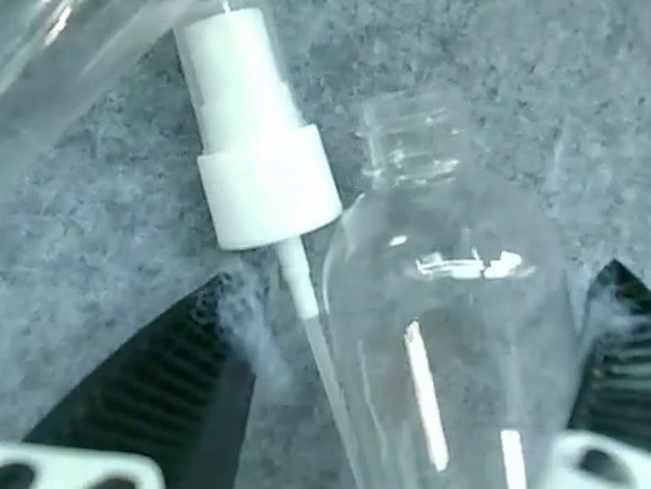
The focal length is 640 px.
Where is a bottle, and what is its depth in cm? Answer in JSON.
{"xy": [446, 304], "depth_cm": 13.1}
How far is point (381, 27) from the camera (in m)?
0.126
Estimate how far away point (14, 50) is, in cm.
11.5
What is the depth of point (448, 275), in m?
0.132
